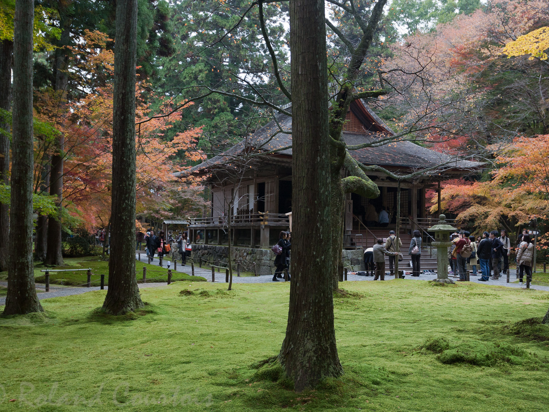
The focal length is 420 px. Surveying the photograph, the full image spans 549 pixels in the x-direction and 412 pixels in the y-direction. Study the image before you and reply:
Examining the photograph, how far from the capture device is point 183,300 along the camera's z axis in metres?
8.77

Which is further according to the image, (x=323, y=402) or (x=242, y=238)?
(x=242, y=238)

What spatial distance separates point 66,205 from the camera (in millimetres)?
16196

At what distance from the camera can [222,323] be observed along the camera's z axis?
6.48 m

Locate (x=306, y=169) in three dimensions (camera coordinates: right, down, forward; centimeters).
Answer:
(28, -32, 366)

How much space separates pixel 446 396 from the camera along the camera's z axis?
3.45 metres

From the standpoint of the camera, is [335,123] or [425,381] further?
[335,123]

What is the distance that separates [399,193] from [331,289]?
30.9 feet

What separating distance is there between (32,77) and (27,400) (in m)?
5.54

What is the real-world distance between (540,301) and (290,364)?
734 centimetres

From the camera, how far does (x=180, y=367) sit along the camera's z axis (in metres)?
4.32

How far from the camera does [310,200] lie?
364cm

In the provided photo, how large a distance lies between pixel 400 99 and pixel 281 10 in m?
9.03

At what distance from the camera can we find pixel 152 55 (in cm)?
1797

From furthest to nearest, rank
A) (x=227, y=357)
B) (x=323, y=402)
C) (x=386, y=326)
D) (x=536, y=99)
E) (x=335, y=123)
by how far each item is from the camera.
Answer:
(x=536, y=99) → (x=335, y=123) → (x=386, y=326) → (x=227, y=357) → (x=323, y=402)

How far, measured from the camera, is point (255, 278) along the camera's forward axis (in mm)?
14968

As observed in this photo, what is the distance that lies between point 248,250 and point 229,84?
763 cm

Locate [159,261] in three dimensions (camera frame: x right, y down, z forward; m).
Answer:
(-5.53, 2.67, 20.35)

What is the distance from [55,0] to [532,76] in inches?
820

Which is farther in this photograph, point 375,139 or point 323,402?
point 375,139

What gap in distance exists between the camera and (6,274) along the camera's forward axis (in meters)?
13.4

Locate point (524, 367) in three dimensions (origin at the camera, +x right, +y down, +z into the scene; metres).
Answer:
(2.50, 1.61, 4.11)

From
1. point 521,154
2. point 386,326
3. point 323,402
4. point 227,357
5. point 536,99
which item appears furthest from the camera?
point 536,99
